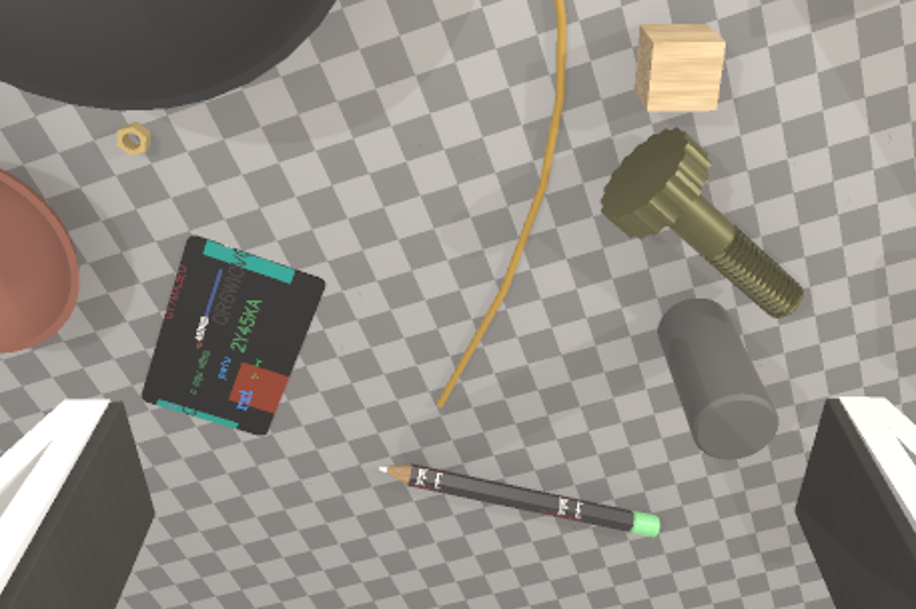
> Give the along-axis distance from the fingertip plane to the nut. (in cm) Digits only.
19.5
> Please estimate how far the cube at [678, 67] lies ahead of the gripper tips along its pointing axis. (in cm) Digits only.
17.7
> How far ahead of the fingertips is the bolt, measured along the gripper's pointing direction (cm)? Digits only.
16.0
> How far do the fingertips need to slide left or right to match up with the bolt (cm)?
6.0 right
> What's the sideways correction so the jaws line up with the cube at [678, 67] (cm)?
6.3 right
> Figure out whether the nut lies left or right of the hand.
left
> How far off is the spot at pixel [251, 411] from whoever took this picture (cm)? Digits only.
33.7
